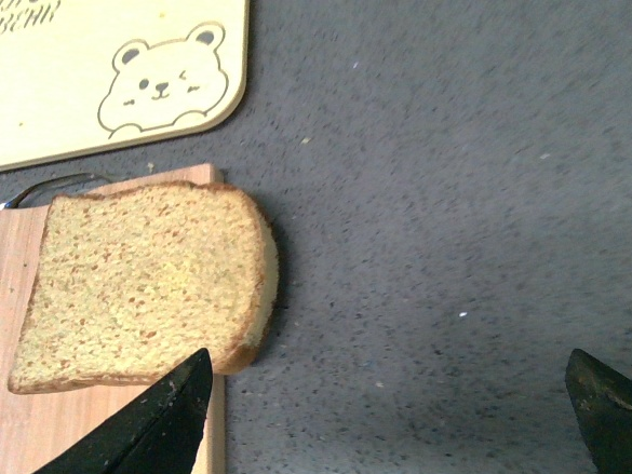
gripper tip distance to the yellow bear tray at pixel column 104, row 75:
35 cm
